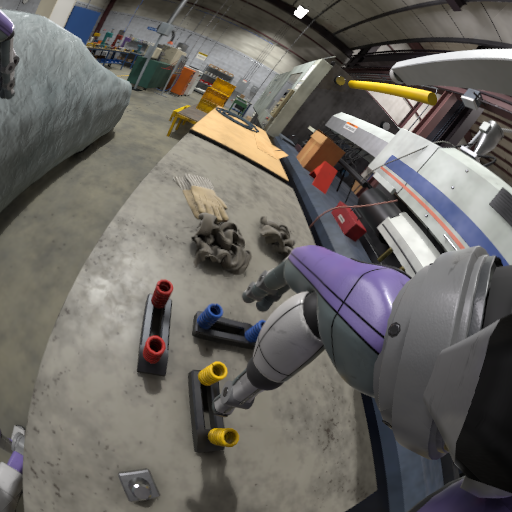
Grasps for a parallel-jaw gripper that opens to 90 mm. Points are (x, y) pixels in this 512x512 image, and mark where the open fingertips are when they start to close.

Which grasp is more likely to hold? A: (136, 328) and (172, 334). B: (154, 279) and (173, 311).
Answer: B

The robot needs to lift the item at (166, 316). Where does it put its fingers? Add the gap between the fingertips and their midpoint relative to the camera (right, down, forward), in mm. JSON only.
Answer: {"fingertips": [[141, 292], [178, 307]], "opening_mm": 73, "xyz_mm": [-173, 79, 363]}

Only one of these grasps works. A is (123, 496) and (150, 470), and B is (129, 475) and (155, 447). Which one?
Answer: A

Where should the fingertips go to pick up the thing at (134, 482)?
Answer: [[116, 487], [160, 483]]

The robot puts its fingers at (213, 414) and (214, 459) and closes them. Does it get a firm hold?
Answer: Yes

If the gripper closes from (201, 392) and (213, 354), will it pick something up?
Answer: Yes

